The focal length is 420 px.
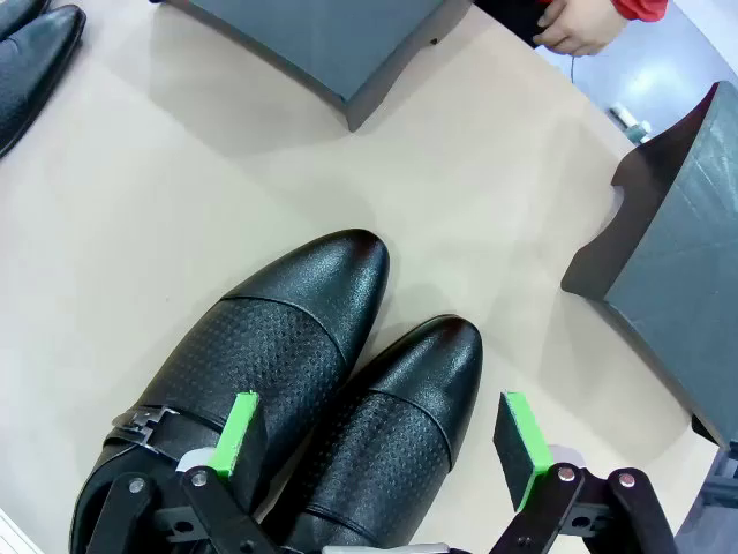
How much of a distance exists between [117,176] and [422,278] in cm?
22.5

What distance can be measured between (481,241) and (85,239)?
10.89 inches

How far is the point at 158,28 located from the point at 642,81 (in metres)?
1.593

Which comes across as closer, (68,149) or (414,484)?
(414,484)

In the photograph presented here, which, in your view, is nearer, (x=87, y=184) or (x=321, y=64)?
(x=321, y=64)

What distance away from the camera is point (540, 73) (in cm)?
32.2

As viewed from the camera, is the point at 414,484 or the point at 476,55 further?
the point at 476,55

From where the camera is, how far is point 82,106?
9.87 inches

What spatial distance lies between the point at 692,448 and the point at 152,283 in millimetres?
479

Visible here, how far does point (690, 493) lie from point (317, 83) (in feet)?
1.574

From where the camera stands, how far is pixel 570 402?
0.913 ft

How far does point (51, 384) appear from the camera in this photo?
0.726ft

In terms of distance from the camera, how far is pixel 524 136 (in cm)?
30.6

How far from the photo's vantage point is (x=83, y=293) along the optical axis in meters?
0.235

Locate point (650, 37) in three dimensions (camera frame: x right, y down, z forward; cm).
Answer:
(118.4, -104.2, 124.6)

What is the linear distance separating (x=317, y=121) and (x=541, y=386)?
24.6cm

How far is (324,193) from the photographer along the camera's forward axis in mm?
272

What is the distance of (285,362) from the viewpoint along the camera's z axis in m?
0.199

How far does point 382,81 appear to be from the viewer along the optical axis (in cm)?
24.1

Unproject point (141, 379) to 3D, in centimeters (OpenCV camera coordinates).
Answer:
(-14.6, 6.0, 23.5)

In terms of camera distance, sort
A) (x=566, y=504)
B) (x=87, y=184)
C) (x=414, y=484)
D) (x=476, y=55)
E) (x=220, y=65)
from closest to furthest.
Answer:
(x=566, y=504)
(x=414, y=484)
(x=87, y=184)
(x=220, y=65)
(x=476, y=55)

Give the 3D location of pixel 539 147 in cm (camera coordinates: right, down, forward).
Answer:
(13.7, -11.1, 30.7)

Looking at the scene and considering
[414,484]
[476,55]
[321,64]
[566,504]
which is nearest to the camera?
[566,504]
